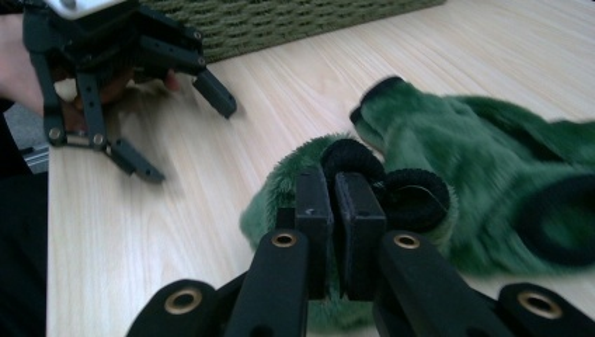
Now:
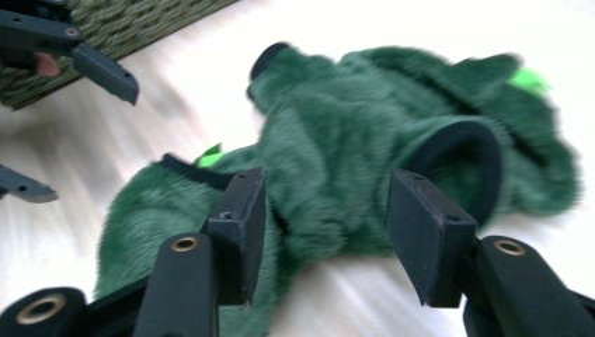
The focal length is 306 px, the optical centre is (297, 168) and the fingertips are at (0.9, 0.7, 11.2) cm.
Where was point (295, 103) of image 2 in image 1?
[415, 129]
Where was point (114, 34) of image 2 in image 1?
[233, 37]
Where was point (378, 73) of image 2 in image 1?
[476, 117]
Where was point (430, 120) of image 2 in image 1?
[540, 165]
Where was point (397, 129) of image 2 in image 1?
[518, 168]
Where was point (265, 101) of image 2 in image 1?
[380, 122]
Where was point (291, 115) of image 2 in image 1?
[413, 138]
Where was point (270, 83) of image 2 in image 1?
[388, 107]
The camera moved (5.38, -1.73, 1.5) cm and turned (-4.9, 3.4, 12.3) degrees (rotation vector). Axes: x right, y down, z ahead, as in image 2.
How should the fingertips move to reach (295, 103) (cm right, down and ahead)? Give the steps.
Same point in image 1: (415, 129)
Lens distortion: small
Without the rotation = (415, 129) rotated by (4.9, -3.4, -12.3) degrees = (383, 81)
Shift in x = 383 - 295 = 88 px
Pixels from centre = 383 - 297 = 86 px
Depth = (focal length × move right - pixels from centre × move ahead) / shift = (306 × 5.38 - 86 × 1.5) / 88 = (1646.28 - 129) / 88 = 1517.28 / 88 = 17.2 cm
Right of the camera = (x - centre x) × depth / focal length = (295 - 297) × 17.2 / 306 = -0.1 cm
Down from the camera = (y - centre y) × depth / focal length = (103 - 168) × 17.2 / 306 = -3.7 cm
Offset = (right, down, depth) - fingertips = (-0.1, -3.7, 17.2) - (0.9, 0.7, 11.2) = (-1.0, -4.4, 6.0) cm
If I closed now, would that point be between the fingertips? no
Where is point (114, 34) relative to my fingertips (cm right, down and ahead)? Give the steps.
Same point in image 1: (233, 37)
Lens distortion: small
Without the rotation = (233, 37) rotated by (4.9, -3.4, -12.3) degrees = (180, 22)
Shift in x = 180 - 114 = 66 px
Pixels from centre = 180 - 297 = -117 px
Depth = (focal length × move right - pixels from centre × move ahead) / shift = (306 × 5.38 - (-117) × 1.5) / 66 = (1646.28 - (-175.5)) / 66 = 1821.78 / 66 = 27.6 cm
Right of the camera ≈ -16.6 cm
Down from the camera ≈ -12.3 cm
Offset = (right, down, depth) - fingertips = (-16.6, -12.3, 27.6) - (0.9, 0.7, 11.2) = (-17.5, -13.0, 16.4) cm
If I closed now, would that point be between the fingertips? no
